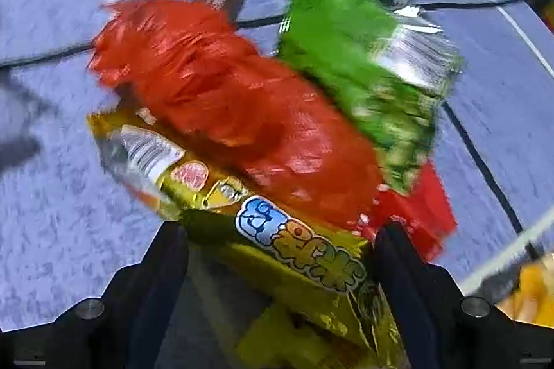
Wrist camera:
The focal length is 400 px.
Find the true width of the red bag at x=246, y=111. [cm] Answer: 3.7
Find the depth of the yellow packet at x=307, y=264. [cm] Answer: 10.3
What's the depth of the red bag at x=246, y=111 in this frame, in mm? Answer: 116
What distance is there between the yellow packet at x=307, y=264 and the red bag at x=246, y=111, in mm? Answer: 47
